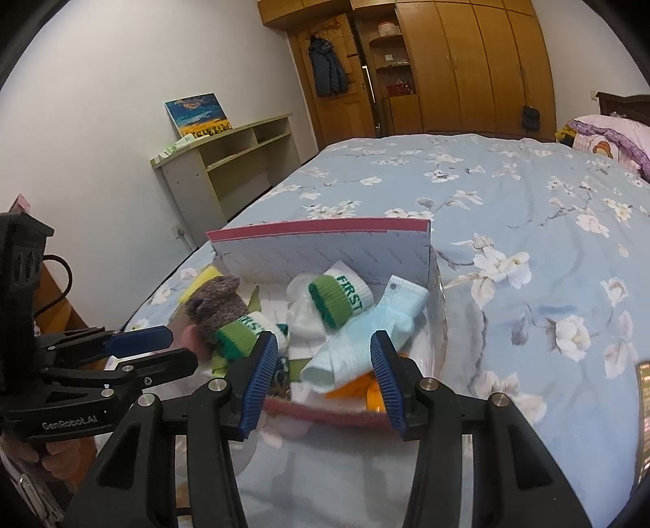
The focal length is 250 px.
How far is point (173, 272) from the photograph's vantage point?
4.517 feet

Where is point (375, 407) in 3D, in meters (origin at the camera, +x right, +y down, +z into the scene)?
(0.035, 0.097, 0.159)

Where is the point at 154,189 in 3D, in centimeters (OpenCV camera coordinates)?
(-102.4, -50.2, 118.2)

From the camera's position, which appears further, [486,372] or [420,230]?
[420,230]

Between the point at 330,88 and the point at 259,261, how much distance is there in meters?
3.053

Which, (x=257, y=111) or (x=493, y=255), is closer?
(x=493, y=255)

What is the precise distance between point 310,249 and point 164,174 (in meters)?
1.428

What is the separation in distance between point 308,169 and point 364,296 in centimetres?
72.1

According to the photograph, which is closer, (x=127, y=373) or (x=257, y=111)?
(x=127, y=373)

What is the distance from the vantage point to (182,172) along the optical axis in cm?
115.5

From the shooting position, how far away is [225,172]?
1.689 m

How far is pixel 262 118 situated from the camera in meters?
2.050

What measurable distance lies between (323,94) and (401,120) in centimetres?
103.0

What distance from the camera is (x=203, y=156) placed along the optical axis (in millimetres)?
1373

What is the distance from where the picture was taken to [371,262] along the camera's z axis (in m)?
0.269

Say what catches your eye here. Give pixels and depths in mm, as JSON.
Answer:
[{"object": "floral bedspread", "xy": [527, 211], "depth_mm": 347}, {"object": "red-rimmed cardboard box", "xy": [325, 226], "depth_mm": 256}, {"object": "light blue sock", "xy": [365, 329], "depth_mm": 191}]

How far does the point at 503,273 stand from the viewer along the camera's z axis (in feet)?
0.781

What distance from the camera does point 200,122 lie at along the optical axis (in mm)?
1343
